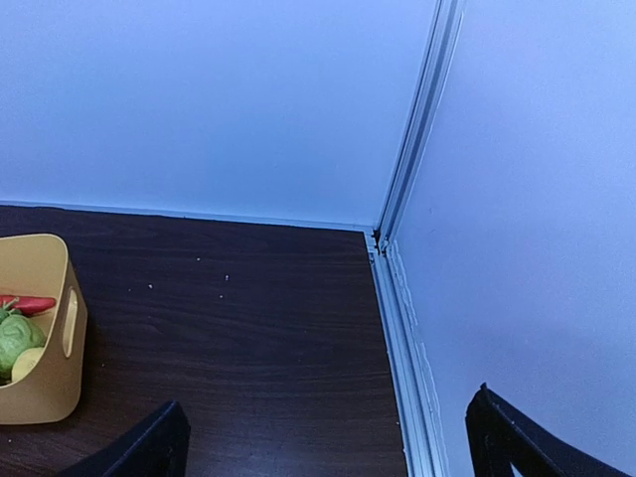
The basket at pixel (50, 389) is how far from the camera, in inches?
8.8 in
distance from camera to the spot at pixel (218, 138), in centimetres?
50.1 cm
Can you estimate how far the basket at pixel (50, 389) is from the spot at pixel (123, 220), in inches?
14.3 in
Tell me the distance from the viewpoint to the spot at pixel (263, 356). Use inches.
15.1 in
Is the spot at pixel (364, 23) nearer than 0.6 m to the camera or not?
yes
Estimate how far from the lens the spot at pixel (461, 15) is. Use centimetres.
36.5 cm
